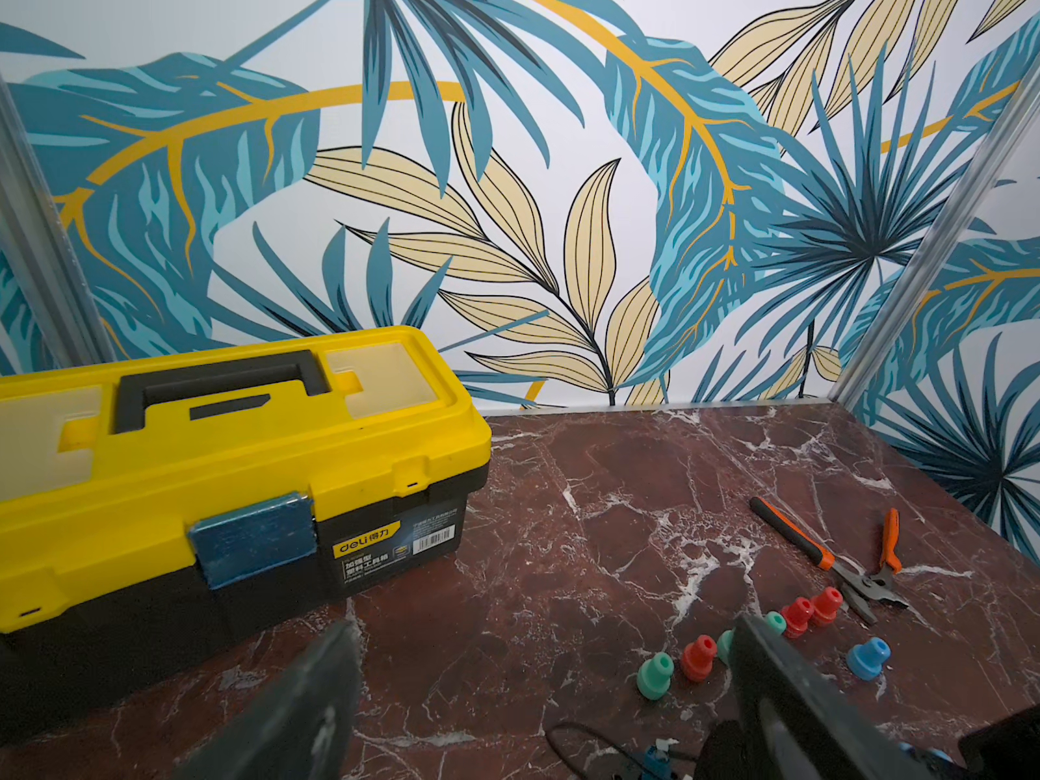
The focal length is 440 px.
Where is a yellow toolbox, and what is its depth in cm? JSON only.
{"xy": [192, 459], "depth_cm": 27.4}
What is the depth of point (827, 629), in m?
0.47
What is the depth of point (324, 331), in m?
0.55
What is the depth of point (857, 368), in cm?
88.8
